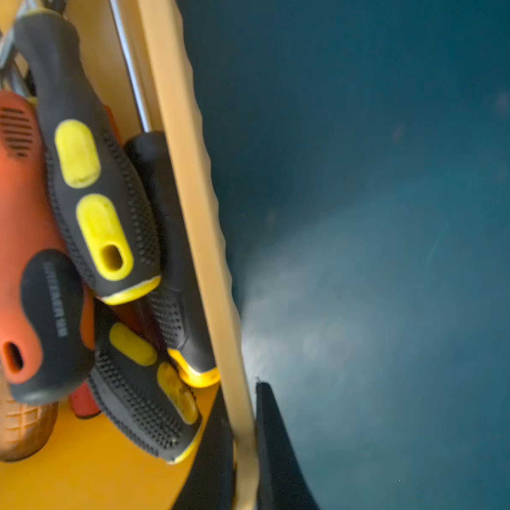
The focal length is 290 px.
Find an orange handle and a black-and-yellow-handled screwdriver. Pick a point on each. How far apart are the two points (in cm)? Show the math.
Orange handle: pixel (36, 300), depth ≈ 7.8 cm
Black-and-yellow-handled screwdriver: pixel (99, 200), depth ≈ 7.7 cm
Difference across the image ≈ 3.0 cm
Depth difference = 7.8 − 7.7 = 0.1 cm
Total distance = √(difference across the image² + depth difference²) = √(3.0² + 0.1²) = 3.0 cm
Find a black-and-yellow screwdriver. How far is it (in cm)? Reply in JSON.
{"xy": [175, 303], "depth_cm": 9.4}
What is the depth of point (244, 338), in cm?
14.2
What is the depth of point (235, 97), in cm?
11.6
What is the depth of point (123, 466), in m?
0.115
